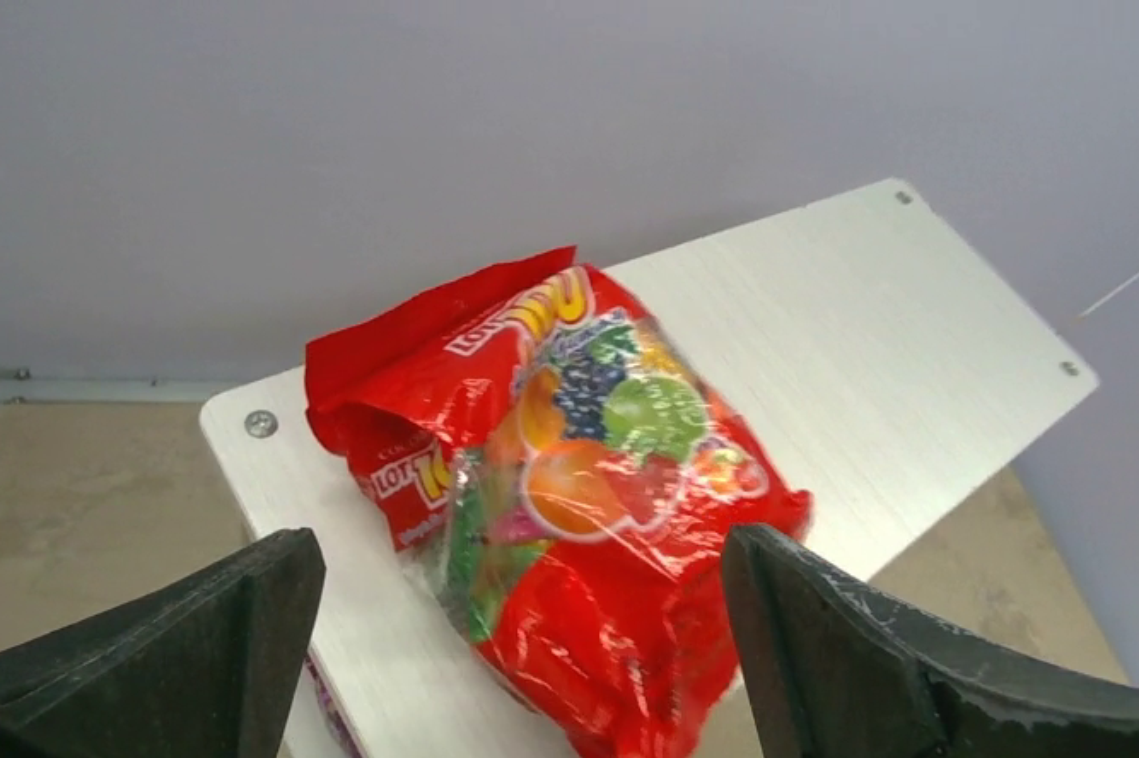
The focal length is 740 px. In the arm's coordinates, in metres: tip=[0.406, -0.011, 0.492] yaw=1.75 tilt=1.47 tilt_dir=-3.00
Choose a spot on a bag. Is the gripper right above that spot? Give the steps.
Bag: at (581, 514)
Spot straight below the gripper: (425, 703)
Offset right in the image: about 0.033 m
Offset up in the image: about 0.042 m
Image right, in the arm's axes = (cos(yaw), sin(yaw)) = (cos(1.75), sin(1.75)) = (-0.178, 0.984)
Image up, in the arm's axes = (-sin(yaw), cos(yaw)) = (-0.984, -0.178)
Move = offset right * image right + offset up * image up = 0.033 * (-0.178, 0.984) + 0.042 * (-0.984, -0.178) = (-0.047, 0.025) m
Goal = tip + move = (0.406, -0.011) + (-0.047, 0.025) = (0.359, 0.014) m
Length of the move = sqrt((-0.047)^2 + 0.025^2) = 0.053 m
Lined up (within 0.02 m)? 0.053 >= 0.02, so no
